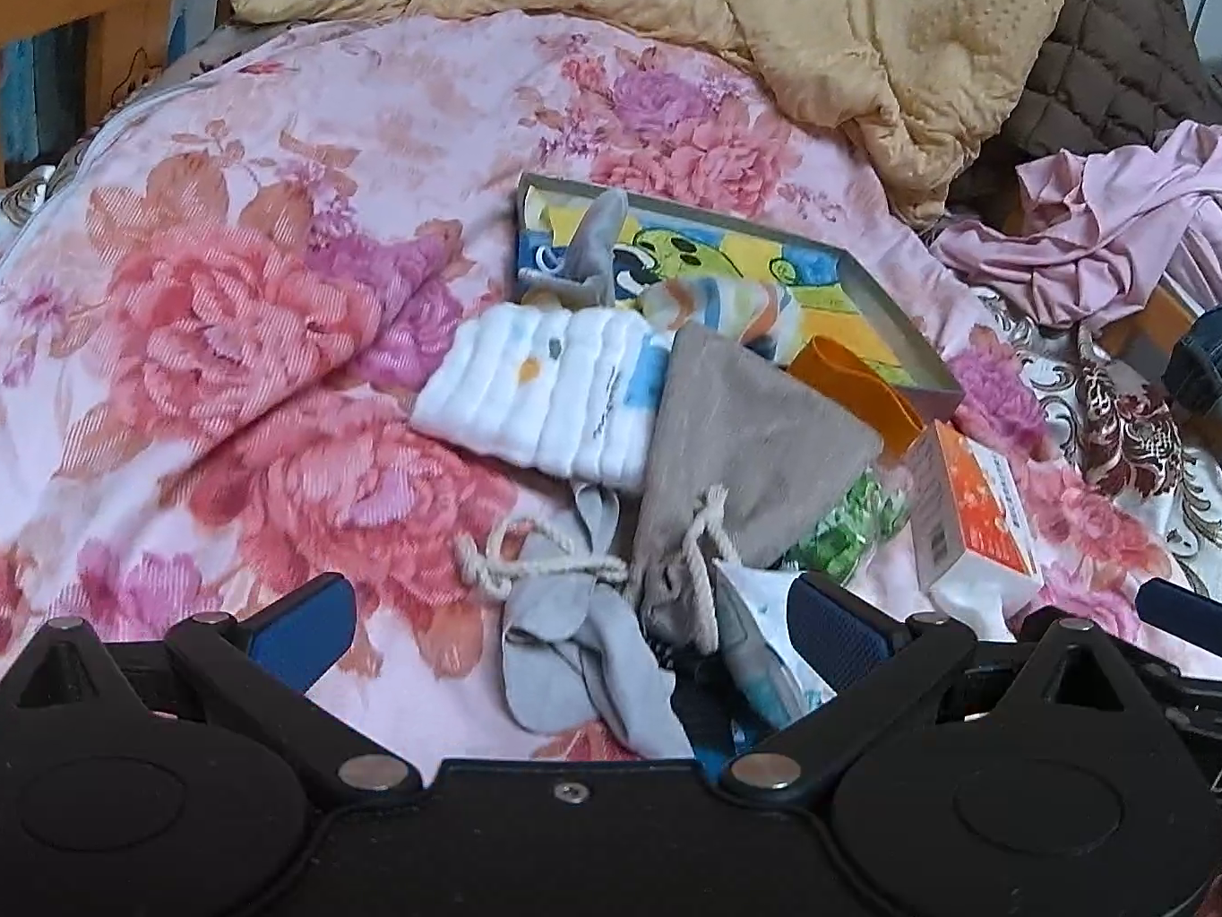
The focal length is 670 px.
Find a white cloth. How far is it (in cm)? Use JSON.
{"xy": [561, 393], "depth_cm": 31.0}
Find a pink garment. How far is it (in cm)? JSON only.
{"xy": [1118, 219], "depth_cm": 56.0}
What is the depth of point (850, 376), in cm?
38.3
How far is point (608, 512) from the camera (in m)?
0.292
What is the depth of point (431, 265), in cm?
40.8
